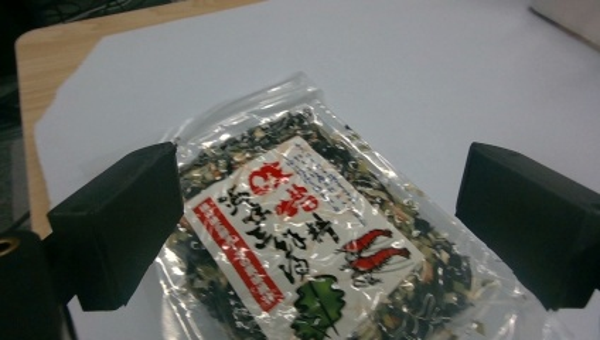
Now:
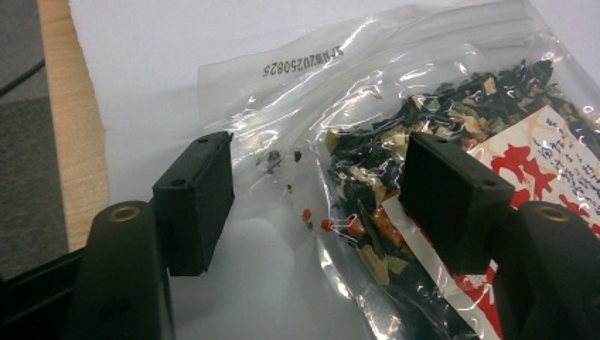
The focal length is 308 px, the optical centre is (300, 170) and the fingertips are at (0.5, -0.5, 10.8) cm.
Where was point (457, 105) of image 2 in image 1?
[232, 148]
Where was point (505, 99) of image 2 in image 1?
[268, 138]
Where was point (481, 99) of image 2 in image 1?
[252, 141]
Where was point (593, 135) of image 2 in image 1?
[332, 147]
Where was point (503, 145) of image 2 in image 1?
[259, 164]
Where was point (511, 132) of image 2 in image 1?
[266, 155]
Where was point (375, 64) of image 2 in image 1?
[186, 138]
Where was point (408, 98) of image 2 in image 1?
[202, 151]
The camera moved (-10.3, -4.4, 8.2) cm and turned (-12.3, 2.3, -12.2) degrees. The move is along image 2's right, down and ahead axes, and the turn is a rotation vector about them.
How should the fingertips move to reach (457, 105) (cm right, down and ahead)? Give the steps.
Same point in image 1: (232, 148)
Lens distortion: small
With the camera's turn undone = (232, 148) rotated by (12.3, -2.3, 12.2) degrees = (229, 63)
Parallax in x = 229 - 457 = -228 px
Pixels from centre = 229 - 300 = -71 px
Depth = (focal length × move right - pixels from centre × move ahead) / parallax = (308 × (-10.3) - (-71) × 8.2) / (-228) = (-3172.4 - (-582.2)) / (-228) = -2590.2 / (-228) = 11.4 cm
Right of the camera = (x - centre x) × depth / focal length = (457 - 300) × 11.4 / 308 = 5.8 cm
Down from the camera = (y - centre y) × depth / focal length = (105 - 170) × 11.4 / 308 = -2.4 cm
Offset = (right, down, depth) - fingertips = (5.8, -2.4, 11.4) - (0.5, -0.5, 10.8) = (5.3, -1.9, 0.6) cm
Would closing now pinch that exact spot? no
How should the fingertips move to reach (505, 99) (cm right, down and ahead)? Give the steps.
Same point in image 1: (268, 138)
Lens distortion: small
With the camera's turn undone = (268, 138) rotated by (12.3, -2.3, 12.2) degrees = (269, 61)
Parallax in x = 269 - 505 = -236 px
Pixels from centre = 269 - 300 = -31 px
Depth = (focal length × move right - pixels from centre × move ahead) / parallax = (308 × (-10.3) - (-31) × 8.2) / (-236) = (-3172.4 - (-254.2)) / (-236) = -2918.2 / (-236) = 12.4 cm
Right of the camera ≈ 8.4 cm
Down from the camera ≈ -2.9 cm
Offset = (right, down, depth) - fingertips = (8.4, -2.9, 12.4) - (0.5, -0.5, 10.8) = (7.9, -2.4, 1.6) cm
Would closing now pinch that exact spot? no
